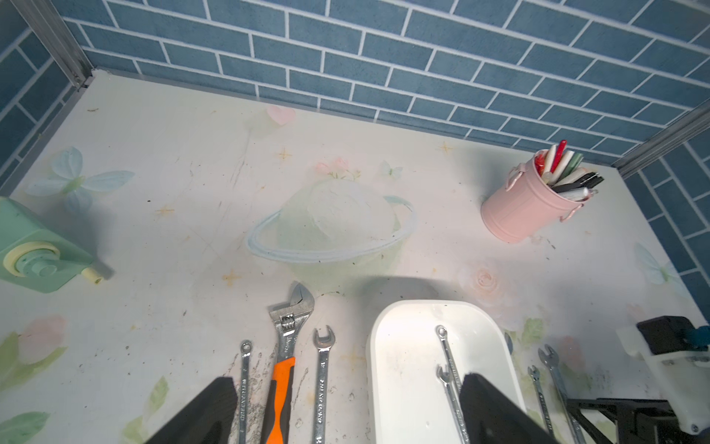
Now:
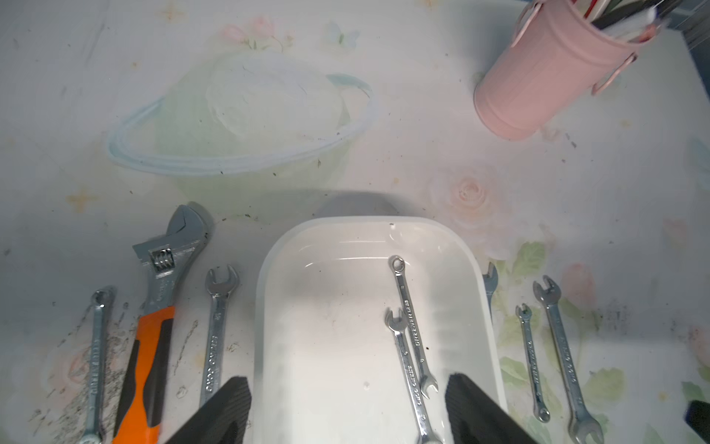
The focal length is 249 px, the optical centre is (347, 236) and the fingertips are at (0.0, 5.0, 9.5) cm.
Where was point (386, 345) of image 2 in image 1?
[439, 394]
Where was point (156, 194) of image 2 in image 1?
[278, 275]
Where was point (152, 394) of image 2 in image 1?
[285, 424]
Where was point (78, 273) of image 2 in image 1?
[229, 330]
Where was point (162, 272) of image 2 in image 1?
[287, 332]
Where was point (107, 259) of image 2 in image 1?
[247, 320]
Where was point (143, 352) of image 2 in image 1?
[279, 390]
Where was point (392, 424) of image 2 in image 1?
out of view
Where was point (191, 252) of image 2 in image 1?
[306, 318]
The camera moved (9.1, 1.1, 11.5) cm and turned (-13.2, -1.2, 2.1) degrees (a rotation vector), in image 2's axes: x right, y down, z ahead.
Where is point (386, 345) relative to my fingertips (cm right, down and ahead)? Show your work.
In image 1: (439, 394)
Lens distortion: small
Corrected for the turn = (439, 394) rotated by (13.2, 1.2, -2.1) degrees = (439, 320)
Parallax in x = 439 - 386 = 53 px
Pixels from centre = 439 - 347 = 92 px
Depth = (focal length * move right - pixels from centre * move ahead) / parallax = (249 * 9.1 - 92 * 11.5) / 53 = (2265.9 - 1058) / 53 = 1207.9 / 53 = 22.8 cm
Right of the camera ≈ 3.6 cm
Down from the camera ≈ 9.4 cm
From the fingertips = (right, down, depth) - fingertips = (3.6, 9.4, 22.8) - (0.0, 5.0, 9.5) = (3.6, 4.4, 13.3) cm
Between the fingers? no
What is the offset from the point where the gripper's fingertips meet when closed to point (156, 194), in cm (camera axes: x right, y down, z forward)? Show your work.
In image 1: (278, 275)
Lens distortion: small
Corrected for the turn = (278, 275) rotated by (13.2, 1.2, -2.1) degrees = (285, 220)
Parallax in x = 285 - 156 = 129 px
Pixels from centre = 285 - 347 = -62 px
Depth = (focal length * move right - pixels from centre * move ahead) / parallax = (249 * 9.1 - (-62) * 11.5) / 129 = (2265.9 - (-713)) / 129 = 2978.9 / 129 = 23.1 cm
Right of the camera ≈ -17.7 cm
Down from the camera ≈ -3.7 cm
From the fingertips = (right, down, depth) - fingertips = (-17.7, -3.7, 23.1) - (0.0, 5.0, 9.5) = (-17.7, -8.7, 13.6) cm
Between the fingers? no
